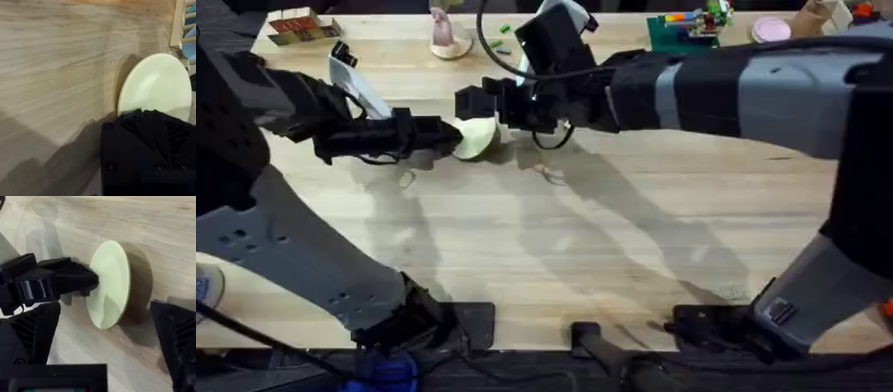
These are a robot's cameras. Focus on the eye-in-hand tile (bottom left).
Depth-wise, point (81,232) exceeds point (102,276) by 4.8 cm.
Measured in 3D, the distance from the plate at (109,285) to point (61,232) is 16.3 cm.
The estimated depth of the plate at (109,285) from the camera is 25.4 cm.
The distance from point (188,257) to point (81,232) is 17.5 cm.
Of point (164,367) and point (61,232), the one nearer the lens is point (164,367).
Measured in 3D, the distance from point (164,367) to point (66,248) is 24.1 cm.
